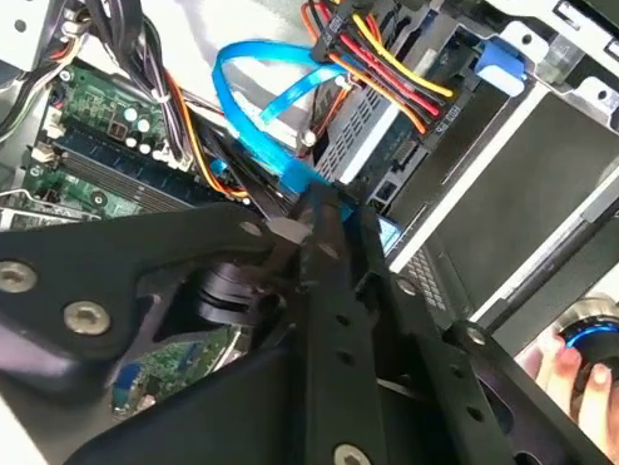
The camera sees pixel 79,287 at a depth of 72 mm.
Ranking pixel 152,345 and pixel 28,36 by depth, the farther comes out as pixel 28,36.
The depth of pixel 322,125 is 265 mm.
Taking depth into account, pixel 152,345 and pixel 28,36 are 117 mm apart.
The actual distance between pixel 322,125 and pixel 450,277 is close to 111 mm.
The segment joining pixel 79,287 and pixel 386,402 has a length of 54 mm.
